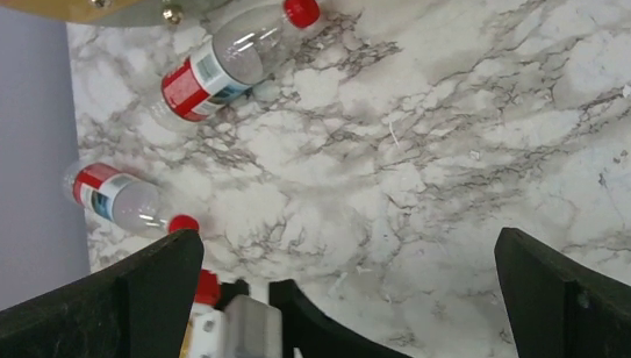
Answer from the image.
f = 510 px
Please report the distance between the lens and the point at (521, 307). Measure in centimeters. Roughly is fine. 12cm
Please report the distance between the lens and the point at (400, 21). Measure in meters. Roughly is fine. 0.44m
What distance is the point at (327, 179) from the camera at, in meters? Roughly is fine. 0.51m
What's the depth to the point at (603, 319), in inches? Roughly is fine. 3in
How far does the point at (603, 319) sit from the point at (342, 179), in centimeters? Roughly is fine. 41cm
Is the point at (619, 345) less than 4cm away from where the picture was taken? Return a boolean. false
